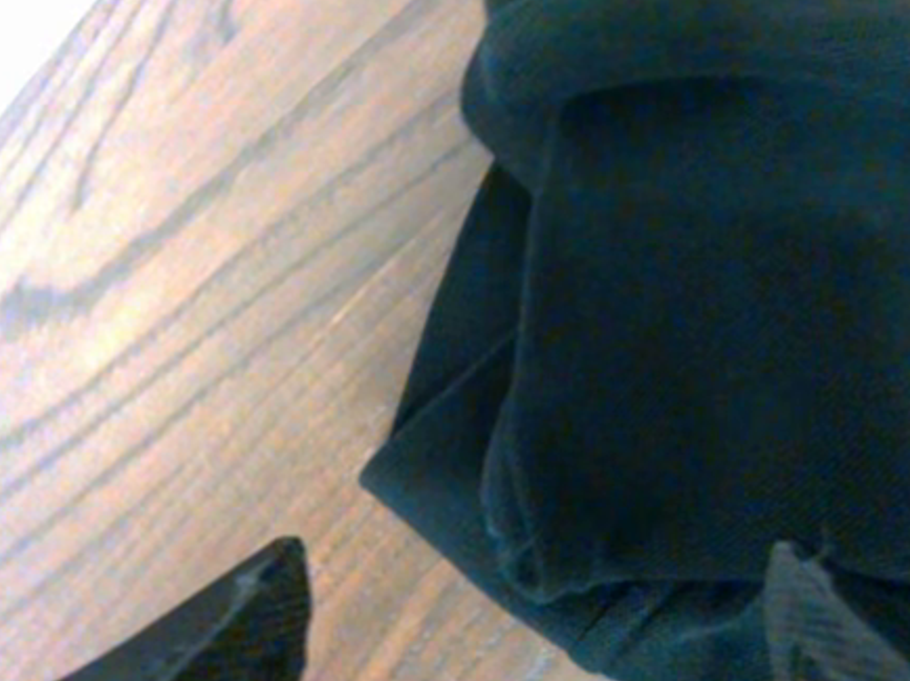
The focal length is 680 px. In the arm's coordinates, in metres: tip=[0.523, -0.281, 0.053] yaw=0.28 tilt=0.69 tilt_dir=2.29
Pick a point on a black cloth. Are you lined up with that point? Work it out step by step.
Black cloth: pixel (820, 325)
Spot straight below the gripper: (606, 559)
Gap right in the image ~ 0.042 m
Gap up in the image ~ 0.045 m
Image right, in the arm's axes = (cos(yaw), sin(yaw)) = (cos(0.28), sin(0.28)) = (0.961, 0.276)
Image up, in the arm's axes = (-sin(yaw), cos(yaw)) = (-0.276, 0.961)
Move = gap right * image right + gap up * image up = 0.042 * (0.961, 0.276) + 0.045 * (-0.276, 0.961) = (0.028, 0.055) m
Target = tip + move = (0.523, -0.281) + (0.028, 0.055) = (0.551, -0.226) m
Distance to move = sqrt(0.028**2 + 0.055**2) = 0.062 m
Lined up (within 0.02 m)? 0.062 >= 0.02, so no
